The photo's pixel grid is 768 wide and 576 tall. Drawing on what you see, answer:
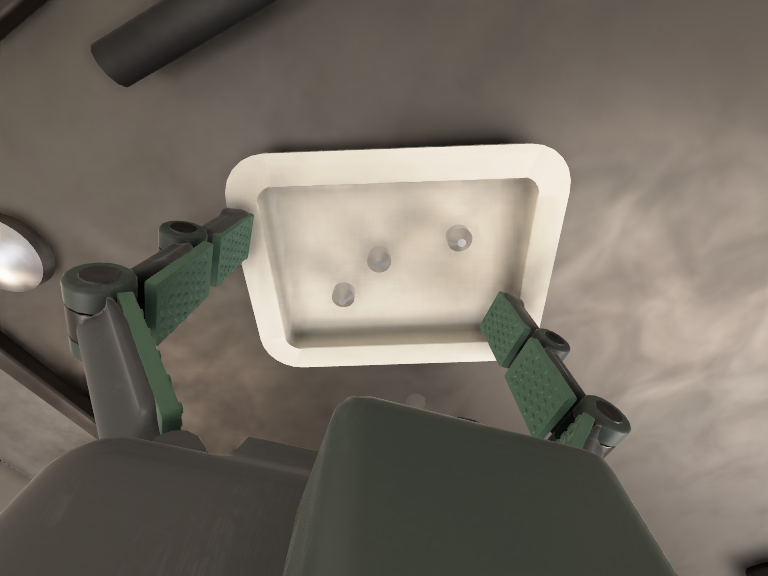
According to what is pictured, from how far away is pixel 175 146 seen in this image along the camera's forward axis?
0.165 meters

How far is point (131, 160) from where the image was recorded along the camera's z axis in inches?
6.61

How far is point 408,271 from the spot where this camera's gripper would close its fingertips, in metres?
0.030

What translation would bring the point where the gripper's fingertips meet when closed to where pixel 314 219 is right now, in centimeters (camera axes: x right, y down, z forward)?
(-3.3, -3.2, 0.8)

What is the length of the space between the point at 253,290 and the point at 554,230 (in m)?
0.160

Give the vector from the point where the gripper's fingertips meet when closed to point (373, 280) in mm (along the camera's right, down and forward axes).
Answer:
(-2, 1, 26)

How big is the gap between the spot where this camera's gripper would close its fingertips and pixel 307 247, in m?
0.045

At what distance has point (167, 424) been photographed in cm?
6.6

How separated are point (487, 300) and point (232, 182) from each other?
0.502 feet

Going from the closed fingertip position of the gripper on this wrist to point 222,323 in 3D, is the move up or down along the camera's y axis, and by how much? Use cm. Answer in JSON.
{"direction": "down", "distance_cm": 2.8}

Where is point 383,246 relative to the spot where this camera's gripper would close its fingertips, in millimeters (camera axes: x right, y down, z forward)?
(4, -18, 16)

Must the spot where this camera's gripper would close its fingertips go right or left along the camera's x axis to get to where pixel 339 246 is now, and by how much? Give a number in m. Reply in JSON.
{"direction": "left", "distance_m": 0.021}

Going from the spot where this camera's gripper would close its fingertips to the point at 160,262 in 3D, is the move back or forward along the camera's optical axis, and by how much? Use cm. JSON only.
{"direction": "back", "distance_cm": 6.7}

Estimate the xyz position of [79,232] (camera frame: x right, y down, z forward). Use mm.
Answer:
(-168, -31, 185)

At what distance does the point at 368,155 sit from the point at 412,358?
4.70 inches

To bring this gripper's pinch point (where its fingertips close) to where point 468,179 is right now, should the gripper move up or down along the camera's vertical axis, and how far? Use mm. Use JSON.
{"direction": "up", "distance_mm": 46}

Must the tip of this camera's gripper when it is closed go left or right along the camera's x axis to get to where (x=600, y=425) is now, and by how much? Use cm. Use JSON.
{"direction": "right", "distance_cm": 7.3}

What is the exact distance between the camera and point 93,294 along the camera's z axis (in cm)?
8.5

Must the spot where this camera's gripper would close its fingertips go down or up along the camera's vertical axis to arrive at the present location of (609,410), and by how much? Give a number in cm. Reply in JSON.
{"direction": "down", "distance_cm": 4.7}

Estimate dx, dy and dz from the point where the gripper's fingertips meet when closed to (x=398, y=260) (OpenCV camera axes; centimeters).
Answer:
(1.2, -1.0, 2.0)
